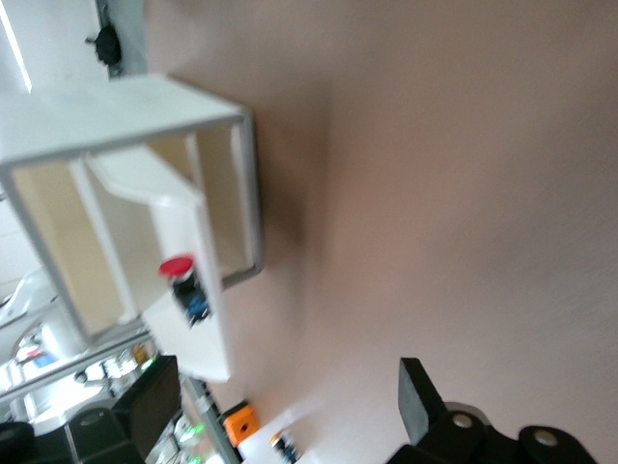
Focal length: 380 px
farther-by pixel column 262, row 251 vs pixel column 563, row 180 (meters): 0.404
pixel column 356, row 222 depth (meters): 0.405
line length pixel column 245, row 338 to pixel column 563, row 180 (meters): 0.780
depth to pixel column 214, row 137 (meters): 0.524
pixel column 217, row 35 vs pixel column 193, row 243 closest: pixel column 193, row 243
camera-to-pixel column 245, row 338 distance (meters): 0.887
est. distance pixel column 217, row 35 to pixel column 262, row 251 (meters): 0.330
